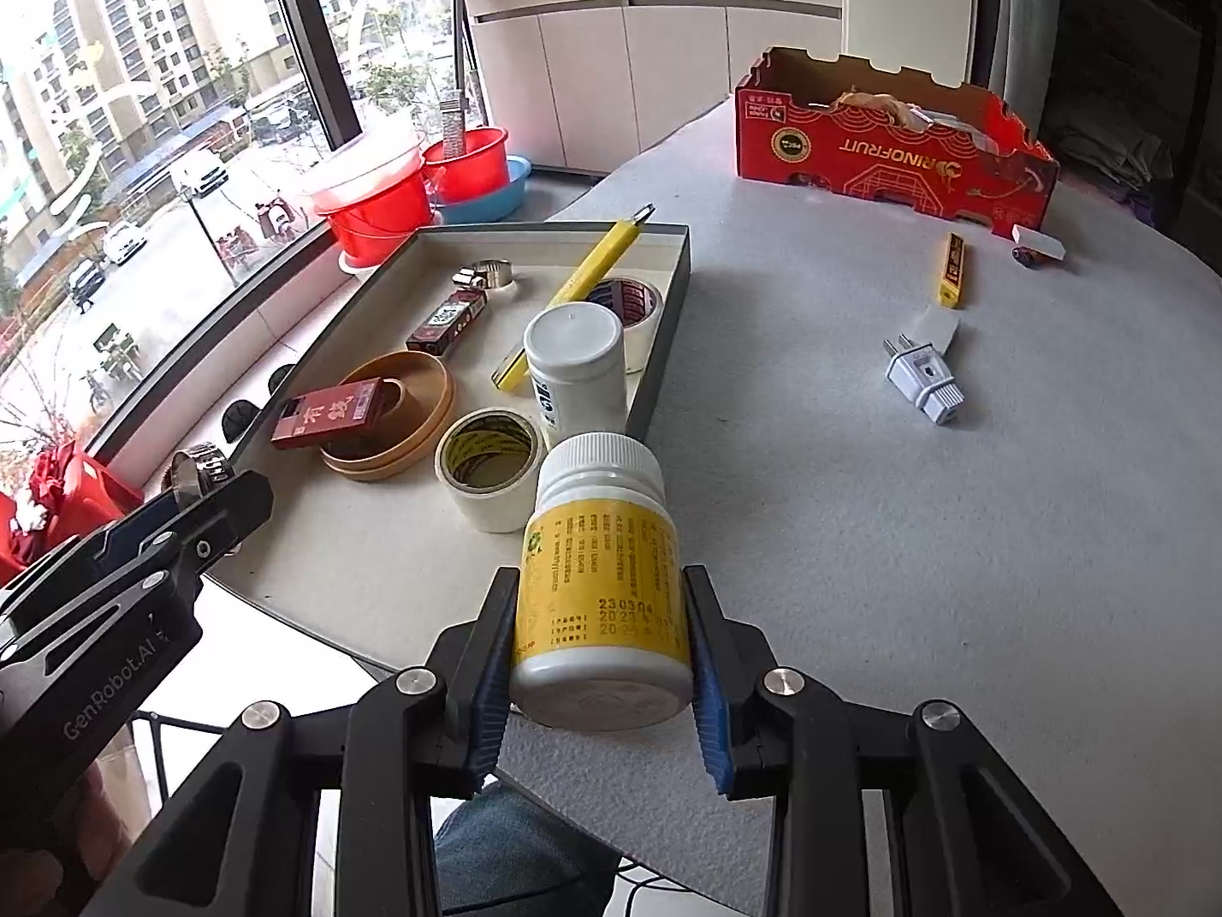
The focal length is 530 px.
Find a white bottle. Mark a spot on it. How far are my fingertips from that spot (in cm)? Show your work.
Where the fingertips would meet: at (607, 592), depth: about 12.9 cm
White bottle: at (603, 651), depth: about 8.3 cm
Ahead = object depth - fingertip depth = 8.3 - 12.9 = -4.6 cm
Right of the fingertips: about -0.1 cm
Down from the fingertips: about -0.3 cm
Straight-line distance = sqrt(ahead^2 + right^2 + down^2) = sqrt((-4.6)^2 + (-0.1)^2 + (-0.3)^2) = 4.6 cm
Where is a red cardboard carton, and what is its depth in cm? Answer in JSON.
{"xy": [789, 133], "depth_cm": 36.8}
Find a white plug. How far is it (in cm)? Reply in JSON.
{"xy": [917, 368], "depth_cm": 24.2}
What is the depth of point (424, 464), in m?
0.255
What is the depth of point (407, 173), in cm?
116.7
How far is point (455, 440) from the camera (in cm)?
22.6
